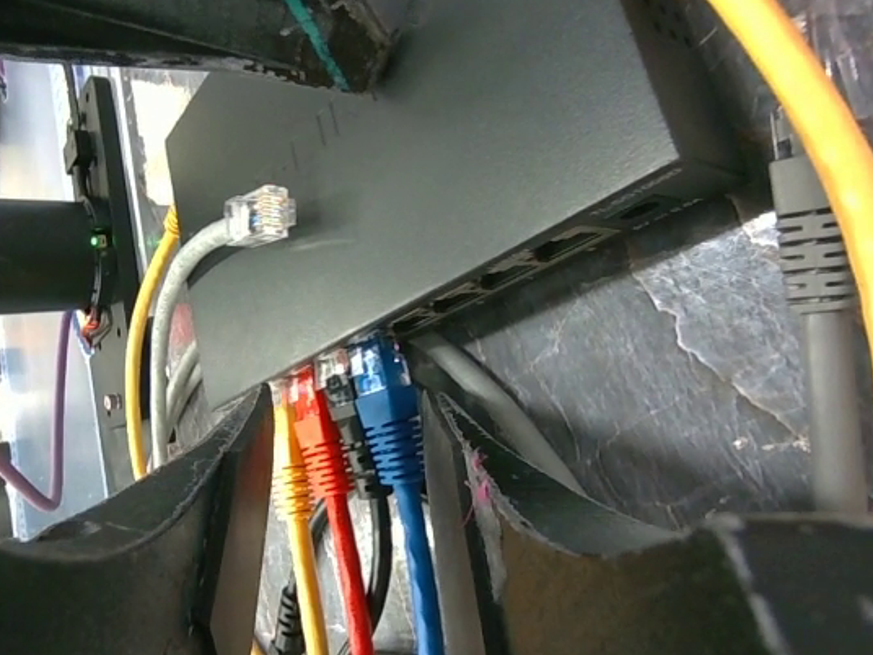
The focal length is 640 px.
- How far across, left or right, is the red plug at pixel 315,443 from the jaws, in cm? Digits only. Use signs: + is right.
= -0.9
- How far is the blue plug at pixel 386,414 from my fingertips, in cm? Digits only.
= 1.1
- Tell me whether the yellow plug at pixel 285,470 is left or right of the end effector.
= left
